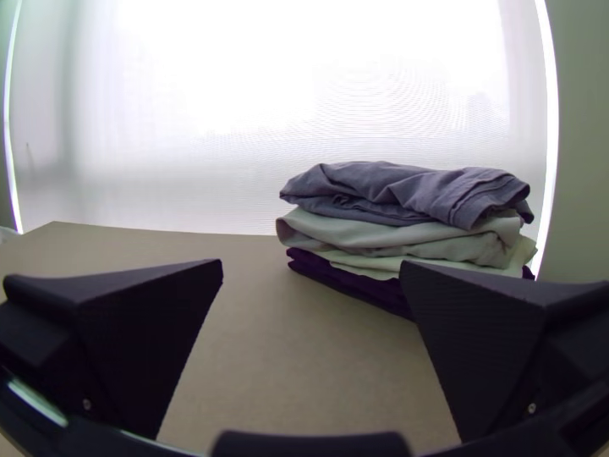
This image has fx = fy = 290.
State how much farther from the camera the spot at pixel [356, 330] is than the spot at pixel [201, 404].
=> 9.5 cm
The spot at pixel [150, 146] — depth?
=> 63.7 cm
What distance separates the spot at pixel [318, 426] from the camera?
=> 18.6 cm
